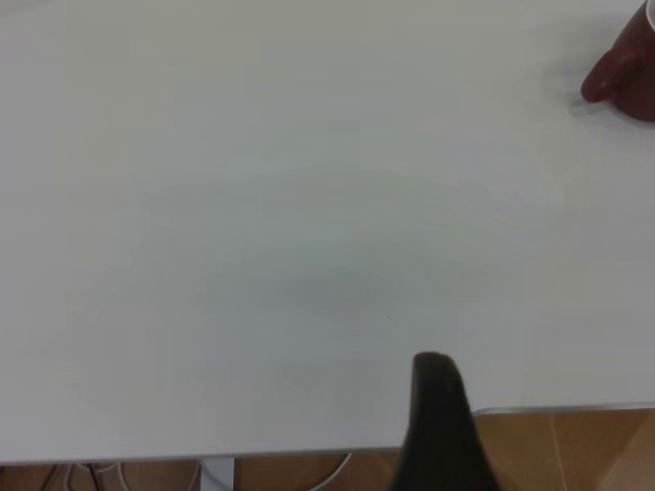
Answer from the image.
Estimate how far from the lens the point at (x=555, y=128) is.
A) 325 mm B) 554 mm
B
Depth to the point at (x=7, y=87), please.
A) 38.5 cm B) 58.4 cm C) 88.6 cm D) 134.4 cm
B
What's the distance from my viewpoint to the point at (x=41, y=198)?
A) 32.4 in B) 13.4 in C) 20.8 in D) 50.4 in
C
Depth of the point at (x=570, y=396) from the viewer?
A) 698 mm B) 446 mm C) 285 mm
B
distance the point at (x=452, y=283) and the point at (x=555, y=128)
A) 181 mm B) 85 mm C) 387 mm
A
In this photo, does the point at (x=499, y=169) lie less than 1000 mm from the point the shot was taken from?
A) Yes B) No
A
